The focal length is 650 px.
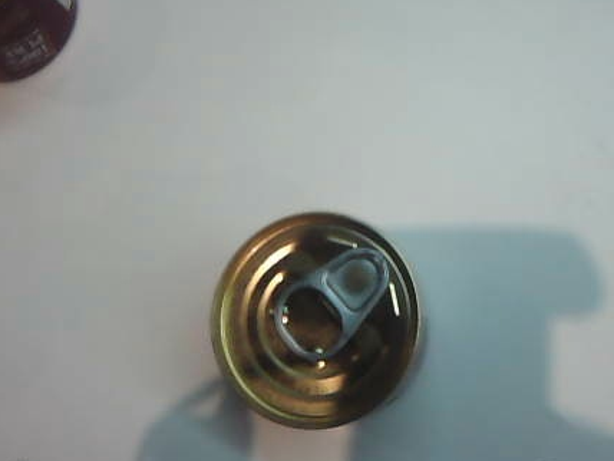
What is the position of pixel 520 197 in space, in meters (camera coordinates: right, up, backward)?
(0.065, 0.010, -0.196)

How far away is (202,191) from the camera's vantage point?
0.737 ft

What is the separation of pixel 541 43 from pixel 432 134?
0.148ft

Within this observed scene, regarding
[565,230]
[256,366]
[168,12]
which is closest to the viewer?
[256,366]

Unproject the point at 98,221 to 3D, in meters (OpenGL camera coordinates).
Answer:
(-0.072, 0.003, -0.233)

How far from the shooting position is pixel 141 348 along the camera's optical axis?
0.217 metres

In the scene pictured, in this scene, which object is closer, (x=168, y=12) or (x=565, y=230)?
(x=565, y=230)

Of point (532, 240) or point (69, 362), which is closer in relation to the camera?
point (532, 240)

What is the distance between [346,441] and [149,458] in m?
0.063

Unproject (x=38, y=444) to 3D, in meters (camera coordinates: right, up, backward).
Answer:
(-0.087, -0.070, -0.219)

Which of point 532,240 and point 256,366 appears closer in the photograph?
point 256,366

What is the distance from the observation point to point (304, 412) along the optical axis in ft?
0.532

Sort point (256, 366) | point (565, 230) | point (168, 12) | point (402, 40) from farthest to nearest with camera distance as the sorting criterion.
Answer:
point (168, 12) → point (402, 40) → point (565, 230) → point (256, 366)

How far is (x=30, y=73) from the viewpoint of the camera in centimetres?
25.3

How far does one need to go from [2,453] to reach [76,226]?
0.078 meters

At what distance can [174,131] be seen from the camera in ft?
0.765

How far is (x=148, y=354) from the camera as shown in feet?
0.709

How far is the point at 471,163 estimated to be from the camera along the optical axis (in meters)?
0.203

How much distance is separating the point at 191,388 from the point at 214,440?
0.058ft

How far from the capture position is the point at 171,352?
0.702 feet

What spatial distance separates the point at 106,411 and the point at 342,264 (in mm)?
100

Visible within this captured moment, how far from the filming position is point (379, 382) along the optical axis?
159 mm

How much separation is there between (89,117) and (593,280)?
181 mm
